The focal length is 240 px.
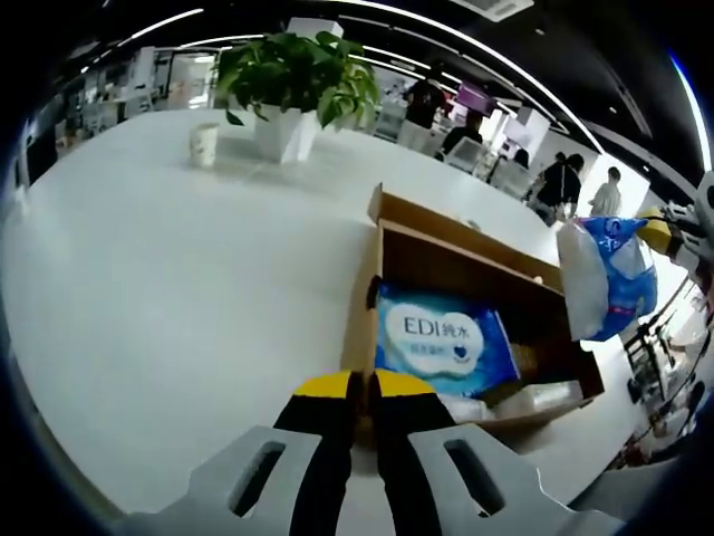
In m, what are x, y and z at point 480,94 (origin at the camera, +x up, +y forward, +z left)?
(2.357, 2.304, -1.582)

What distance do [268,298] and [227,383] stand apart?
3.75 inches

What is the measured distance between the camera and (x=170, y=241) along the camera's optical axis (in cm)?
22.1

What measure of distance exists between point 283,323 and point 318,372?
0.185ft

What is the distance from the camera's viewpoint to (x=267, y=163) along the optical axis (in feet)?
1.44

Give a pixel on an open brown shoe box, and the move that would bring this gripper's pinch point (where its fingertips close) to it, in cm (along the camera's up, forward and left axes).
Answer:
(445,229), offset (11.0, 23.4, -13.1)

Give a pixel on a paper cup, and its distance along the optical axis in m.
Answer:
[203, 143], 0.329 m

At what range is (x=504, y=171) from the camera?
2742 mm

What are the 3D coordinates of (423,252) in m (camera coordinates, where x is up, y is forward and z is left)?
(0.013, 0.216, -0.055)

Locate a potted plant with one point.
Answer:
(296,79)

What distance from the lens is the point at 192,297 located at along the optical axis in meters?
0.19

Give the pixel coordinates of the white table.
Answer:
[167, 290]

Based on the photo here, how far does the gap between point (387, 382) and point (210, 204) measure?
1.134 feet

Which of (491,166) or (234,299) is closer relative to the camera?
(234,299)

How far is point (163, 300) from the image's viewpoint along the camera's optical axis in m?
0.17

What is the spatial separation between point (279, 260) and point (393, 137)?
3033mm

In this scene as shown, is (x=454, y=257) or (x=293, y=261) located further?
(x=293, y=261)

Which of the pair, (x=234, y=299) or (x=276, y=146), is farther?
(x=276, y=146)

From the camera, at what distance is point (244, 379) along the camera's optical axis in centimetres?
15.6

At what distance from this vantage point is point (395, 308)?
21.9 cm

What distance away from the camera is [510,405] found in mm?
159
